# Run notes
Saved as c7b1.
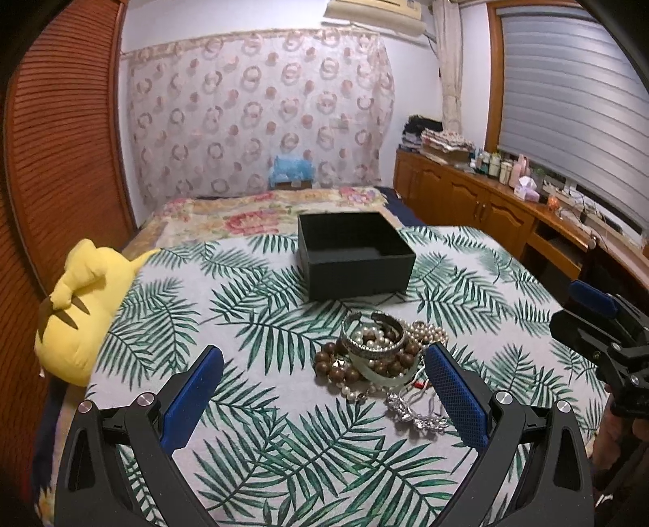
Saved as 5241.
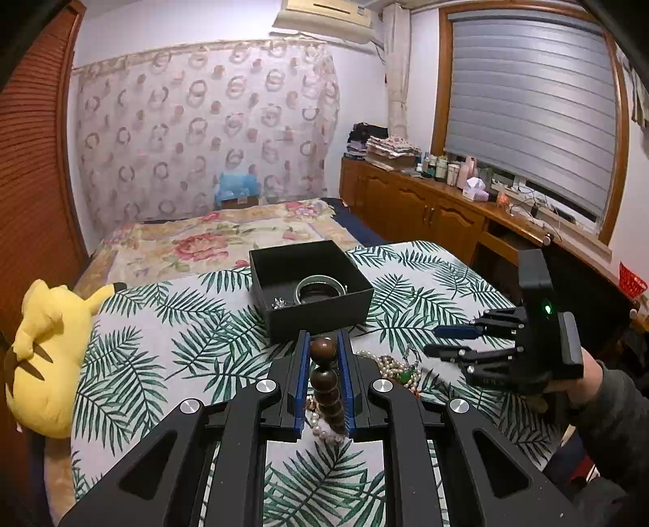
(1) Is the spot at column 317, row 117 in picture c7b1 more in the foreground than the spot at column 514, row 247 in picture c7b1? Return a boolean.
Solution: False
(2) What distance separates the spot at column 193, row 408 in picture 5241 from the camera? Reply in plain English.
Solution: The spot at column 193, row 408 in picture 5241 lies at roughly 0.06 m from the camera.
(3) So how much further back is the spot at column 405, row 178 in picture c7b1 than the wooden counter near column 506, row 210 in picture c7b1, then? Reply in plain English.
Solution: Behind the wooden counter near column 506, row 210 in picture c7b1, at a greater camera distance, sits the spot at column 405, row 178 in picture c7b1, by 0.95 m.
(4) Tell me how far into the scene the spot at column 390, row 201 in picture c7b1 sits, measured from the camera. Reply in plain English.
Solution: The spot at column 390, row 201 in picture c7b1 has a depth from the camera of 1.41 m.
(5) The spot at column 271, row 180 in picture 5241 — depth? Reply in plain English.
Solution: The z-distance from the camera to the spot at column 271, row 180 in picture 5241 is 2.02 m.
